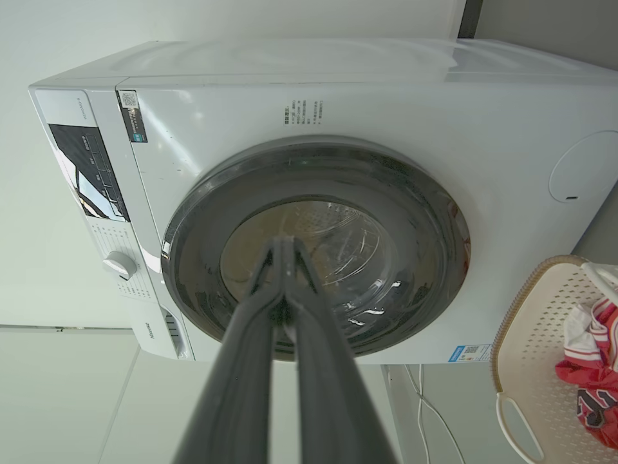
I want to know how far the spot at pixel (126, 338) is from the camera. Answer in millimeters. Reply in plain English. -> The depth of the spot at pixel (126, 338) is 1522 millimeters.
the depth at the spot at pixel (197, 178)? Answer in millimeters. Reply in plain English. -> The spot at pixel (197, 178) has a depth from the camera of 436 millimeters.
nearer the camera? the spot at pixel (485, 305) or the spot at pixel (60, 253)
Reply in plain English. -> Of the spot at pixel (485, 305) and the spot at pixel (60, 253), nearest the camera position is the spot at pixel (485, 305).
From where the camera is, is the spot at pixel (103, 169) the more distant one compared to the spot at pixel (589, 301)? -> No
How far back from the lens is the spot at pixel (593, 147)? Answer in millimeters. Reply in plain English. -> The camera sees the spot at pixel (593, 147) at a depth of 457 millimeters.
dist the spot at pixel (593, 147) to the spot at pixel (485, 305)? Answer in millimeters. Reply in plain English. -> A straight line from the spot at pixel (593, 147) to the spot at pixel (485, 305) would be 324 millimeters long.
